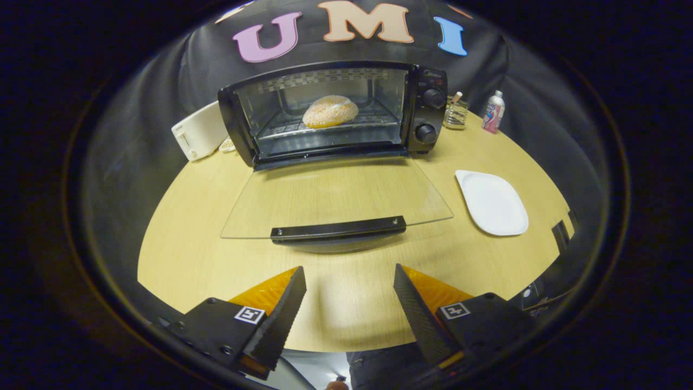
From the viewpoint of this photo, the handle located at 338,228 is 17.1 centimeters away.
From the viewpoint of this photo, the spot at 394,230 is 17.7 centimeters away.
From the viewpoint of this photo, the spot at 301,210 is 24.1 centimeters away.
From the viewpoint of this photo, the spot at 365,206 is 23.9 centimeters away.
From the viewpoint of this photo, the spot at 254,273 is 18.0 centimeters away.
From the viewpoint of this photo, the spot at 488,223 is 20.0 centimeters away.
